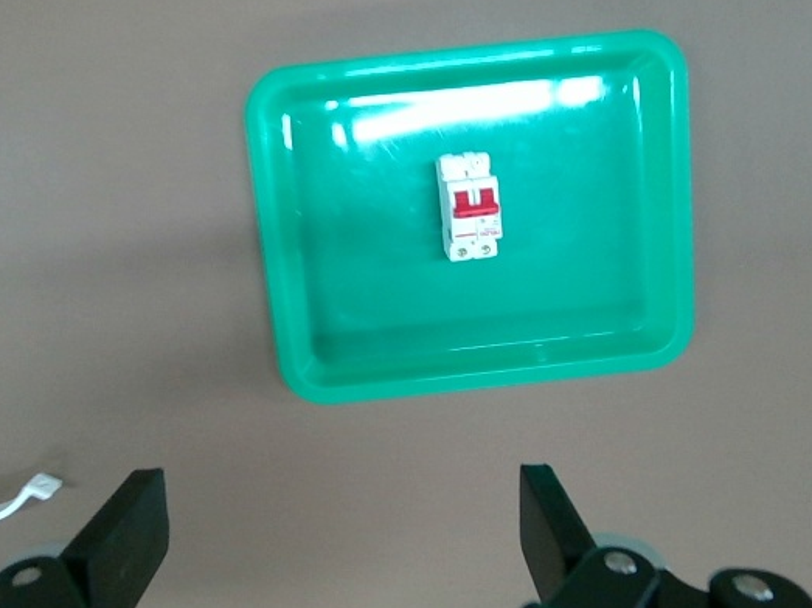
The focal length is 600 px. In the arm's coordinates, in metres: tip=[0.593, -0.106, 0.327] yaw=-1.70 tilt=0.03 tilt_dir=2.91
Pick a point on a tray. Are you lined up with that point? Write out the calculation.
Tray: pixel (347, 272)
Where the gripper would land: (366, 273)
Offset right in the image ≈ -0.015 m
Offset up in the image ≈ 0.001 m
Image right, in the arm's axes = (cos(yaw), sin(yaw)) = (cos(-1.70), sin(-1.70)) = (-0.129, -0.992)
Image up, in the arm's axes = (-sin(yaw), cos(yaw)) = (0.992, -0.129)
Move = offset right × image right + offset up × image up = -0.015 × (-0.129, -0.992) + 0.001 × (0.992, -0.129) = (0.003, 0.015) m
Target = tip + move = (0.593, -0.106) + (0.003, 0.015) = (0.596, -0.091) m
Length of the move = √(0.003² + 0.015²) = 0.015 m
Lined up (within 0.02 m)? 0.015 < 0.02, so yes
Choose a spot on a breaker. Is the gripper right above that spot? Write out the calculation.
Breaker: pixel (472, 205)
Where the gripper would land: (366, 273)
Offset right in the image ≈ 0.076 m
Offset up in the image ≈ 0.058 m
Image right, in the arm's axes = (cos(yaw), sin(yaw)) = (cos(-1.70), sin(-1.70)) = (-0.129, -0.992)
Image up, in the arm's axes = (-sin(yaw), cos(yaw)) = (0.992, -0.129)
Move = offset right × image right + offset up × image up = 0.076 × (-0.129, -0.992) + 0.058 × (0.992, -0.129) = (0.048, -0.083) m
Target = tip + move = (0.593, -0.106) + (0.048, -0.083) = (0.641, -0.189) m
Length of the move = √(0.048² + (-0.083)²) = 0.096 m
Lined up (within 0.02 m)? 0.096 ≥ 0.02, so no
